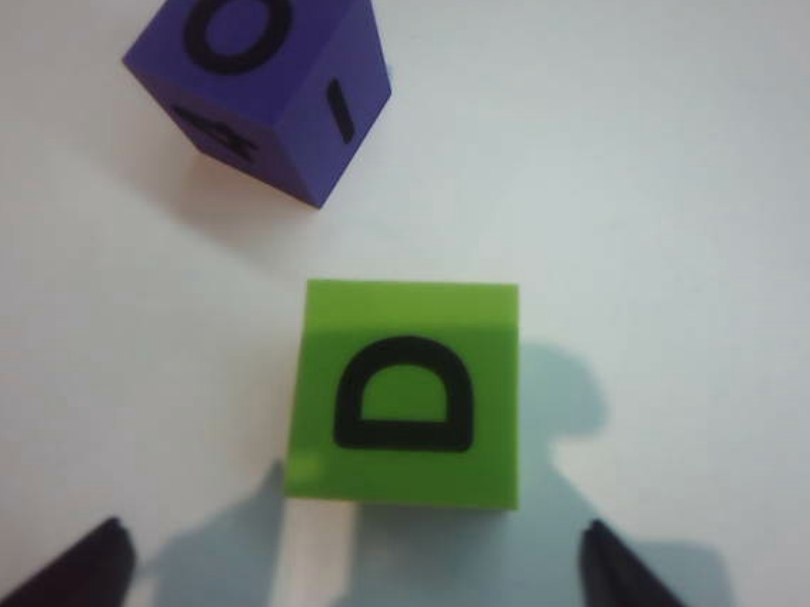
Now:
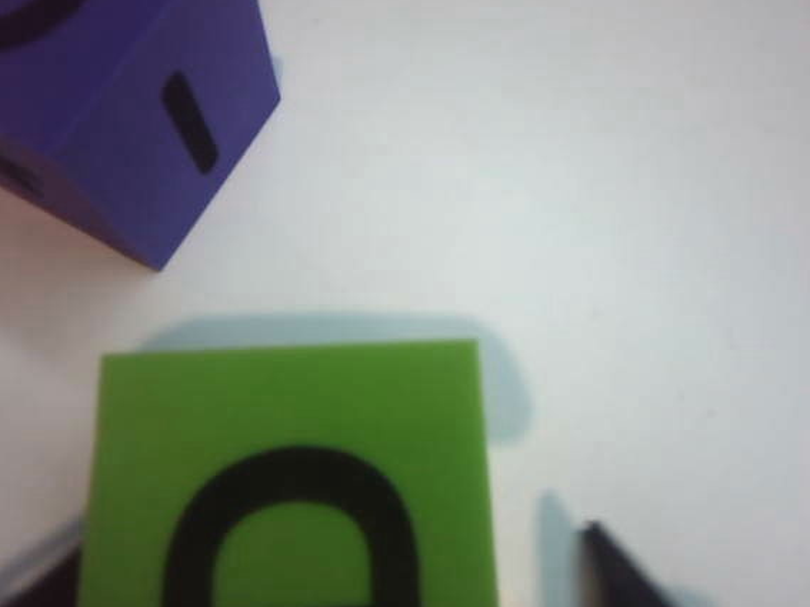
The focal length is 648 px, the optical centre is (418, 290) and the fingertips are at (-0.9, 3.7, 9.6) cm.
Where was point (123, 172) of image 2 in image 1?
[305, 140]
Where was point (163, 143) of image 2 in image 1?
[325, 123]
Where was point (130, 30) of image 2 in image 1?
[310, 56]
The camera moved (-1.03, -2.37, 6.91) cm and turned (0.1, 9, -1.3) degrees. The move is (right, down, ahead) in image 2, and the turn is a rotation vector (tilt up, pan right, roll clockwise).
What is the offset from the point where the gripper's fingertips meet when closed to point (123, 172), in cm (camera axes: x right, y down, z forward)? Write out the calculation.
Same point in image 1: (305, 140)
Lens distortion: small
Corrected for the turn = (305, 140) rotated by (-0.1, -9, 1.3) degrees = (200, 131)
Disparity in x = 200 - 123 = 77 px
Pixels from centre = 200 - 418 = -218 px
Depth = (focal length * move right - pixels from centre * move ahead) / disparity = (648 * (-1.03) - (-218) * 6.91) / 77 = (-667.44 - (-1506.38)) / 77 = 838.94 / 77 = 10.9 cm
Right of the camera = (x - centre x) * depth / focal length = (123 - 418) * 10.9 / 648 = -5.0 cm
Down from the camera = (y - centre y) * depth / focal length = (172 - 290) * 10.9 / 648 = -2.0 cm
Offset = (right, down, depth) - fingertips = (-5.0, -2.0, 10.9) - (-0.9, 3.7, 9.6) = (-4.1, -5.7, 1.3) cm
Would closing now pinch that exact spot? no
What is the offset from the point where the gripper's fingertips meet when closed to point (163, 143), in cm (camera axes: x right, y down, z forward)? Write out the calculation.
Same point in image 1: (325, 123)
Lens distortion: small
Corrected for the turn = (325, 123) rotated by (-0.1, -9, 1.3) degrees = (222, 115)
Disparity in x = 222 - 163 = 59 px
Pixels from centre = 222 - 418 = -196 px
Depth = (focal length * move right - pixels from centre * move ahead) / disparity = (648 * (-1.03) - (-196) * 6.91) / 59 = (-667.44 - (-1354.36)) / 59 = 686.92 / 59 = 11.6 cm
Right of the camera = (x - centre x) * depth / focal length = (163 - 418) * 11.6 / 648 = -4.6 cm
Down from the camera = (y - centre y) * depth / focal length = (143 - 290) * 11.6 / 648 = -2.6 cm
Offset = (right, down, depth) - fingertips = (-4.6, -2.6, 11.6) - (-0.9, 3.7, 9.6) = (-3.7, -6.3, 2.0) cm
Would closing now pinch that exact spot? no
